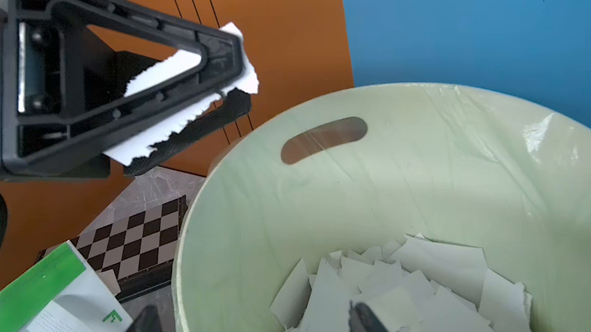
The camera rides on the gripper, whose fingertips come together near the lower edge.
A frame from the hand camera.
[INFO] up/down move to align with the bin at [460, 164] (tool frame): down by 6.7 cm
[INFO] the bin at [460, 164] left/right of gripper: right
